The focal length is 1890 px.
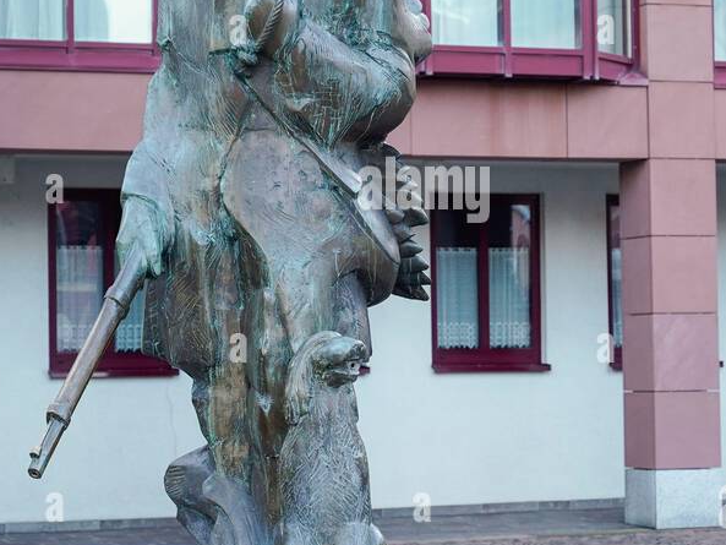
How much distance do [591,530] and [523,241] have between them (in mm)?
3201

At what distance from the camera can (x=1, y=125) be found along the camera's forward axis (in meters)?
13.9

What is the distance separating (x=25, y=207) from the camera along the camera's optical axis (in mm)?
15906

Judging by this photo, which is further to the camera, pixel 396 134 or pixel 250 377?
pixel 396 134

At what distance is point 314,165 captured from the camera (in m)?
5.02

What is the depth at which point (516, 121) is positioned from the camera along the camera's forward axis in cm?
1513

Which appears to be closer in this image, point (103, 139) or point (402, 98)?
point (402, 98)

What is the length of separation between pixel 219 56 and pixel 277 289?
643mm

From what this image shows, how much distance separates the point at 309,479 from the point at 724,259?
13.3m

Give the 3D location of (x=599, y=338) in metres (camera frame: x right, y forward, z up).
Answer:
(2.18, 17.34, -0.61)

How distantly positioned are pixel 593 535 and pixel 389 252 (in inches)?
407

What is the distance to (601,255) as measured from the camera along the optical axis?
17437 mm

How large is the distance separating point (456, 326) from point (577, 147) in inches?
101

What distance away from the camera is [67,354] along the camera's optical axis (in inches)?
630

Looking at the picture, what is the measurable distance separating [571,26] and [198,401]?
10.6 metres

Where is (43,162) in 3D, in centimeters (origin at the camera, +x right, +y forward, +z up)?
(-269, 1599, 93)

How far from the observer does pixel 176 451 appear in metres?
16.3

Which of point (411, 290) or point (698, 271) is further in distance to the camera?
point (698, 271)

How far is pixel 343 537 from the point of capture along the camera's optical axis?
16.0 ft

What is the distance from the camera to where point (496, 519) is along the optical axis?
16.4m

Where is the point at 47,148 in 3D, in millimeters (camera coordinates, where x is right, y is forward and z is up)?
(-2320, 13930, 910)
